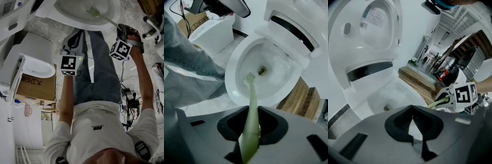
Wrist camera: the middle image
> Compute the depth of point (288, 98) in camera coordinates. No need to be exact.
488 mm
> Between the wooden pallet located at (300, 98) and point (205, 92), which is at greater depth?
The wooden pallet located at (300, 98)
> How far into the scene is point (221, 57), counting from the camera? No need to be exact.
711 mm
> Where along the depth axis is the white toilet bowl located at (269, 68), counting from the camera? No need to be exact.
436 mm
